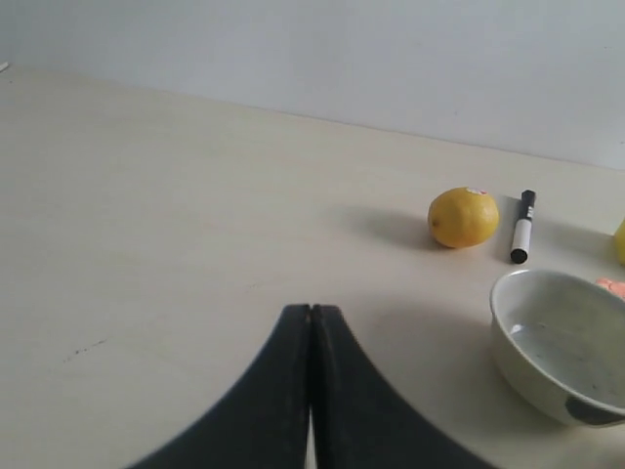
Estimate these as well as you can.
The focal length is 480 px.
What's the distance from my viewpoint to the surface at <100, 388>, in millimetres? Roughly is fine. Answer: 291
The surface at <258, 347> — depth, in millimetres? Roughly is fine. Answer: 335
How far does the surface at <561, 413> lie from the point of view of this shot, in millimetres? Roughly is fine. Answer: 304
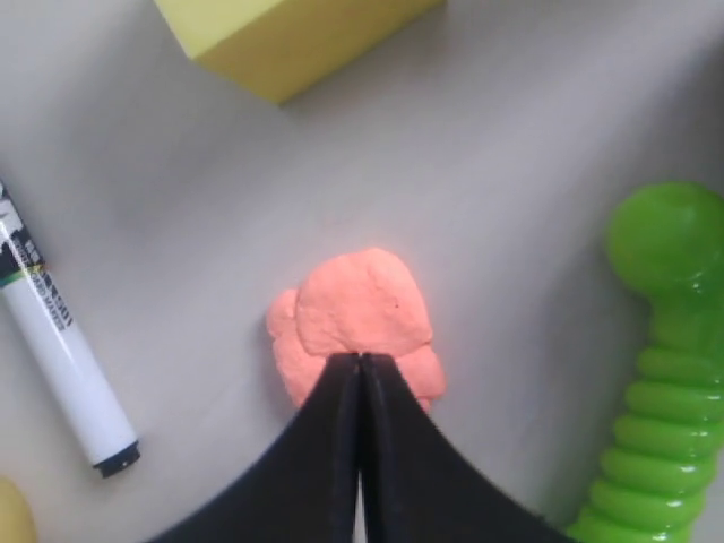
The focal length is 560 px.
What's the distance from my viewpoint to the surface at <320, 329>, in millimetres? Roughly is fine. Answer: 167
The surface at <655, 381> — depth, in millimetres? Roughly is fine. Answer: 145
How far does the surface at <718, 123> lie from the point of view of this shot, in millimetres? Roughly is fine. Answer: 158
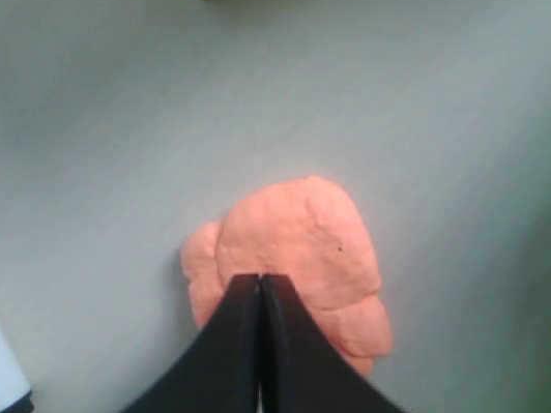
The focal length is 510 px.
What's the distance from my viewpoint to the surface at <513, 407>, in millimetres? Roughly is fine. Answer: 138
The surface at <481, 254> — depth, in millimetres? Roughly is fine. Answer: 132
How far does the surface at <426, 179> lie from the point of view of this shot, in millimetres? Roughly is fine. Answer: 131
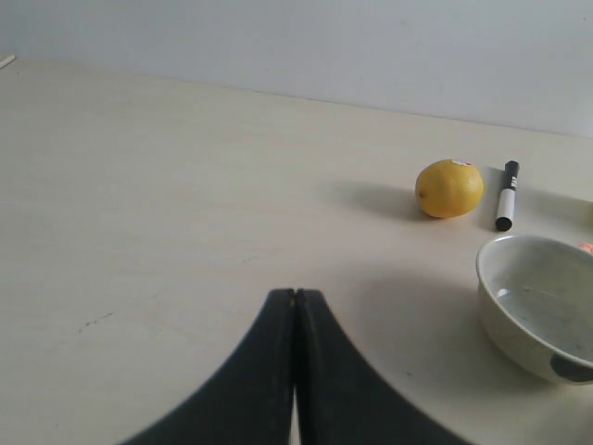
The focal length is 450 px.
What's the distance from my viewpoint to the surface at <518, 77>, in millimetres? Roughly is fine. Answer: 653
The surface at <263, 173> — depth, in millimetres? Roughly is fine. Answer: 494
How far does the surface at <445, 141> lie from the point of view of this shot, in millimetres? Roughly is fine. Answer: 625
